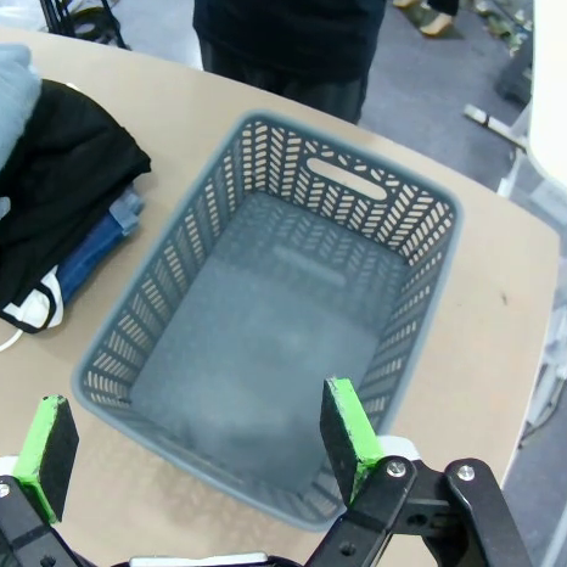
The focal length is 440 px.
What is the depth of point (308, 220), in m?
0.48
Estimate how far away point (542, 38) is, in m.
0.64
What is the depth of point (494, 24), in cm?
186.9
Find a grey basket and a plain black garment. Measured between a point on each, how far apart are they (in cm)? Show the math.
Grey basket: pixel (286, 280), depth ≈ 46.1 cm
Plain black garment: pixel (308, 31), depth ≈ 58.6 cm
Gap across the image ≈ 38.5 cm
Depth gap = 58.6 - 46.1 = 12.5 cm
Distance = sqrt(gap across the image^2 + depth gap^2) = sqrt(38.5^2 + 12.5^2) = 40.5 cm
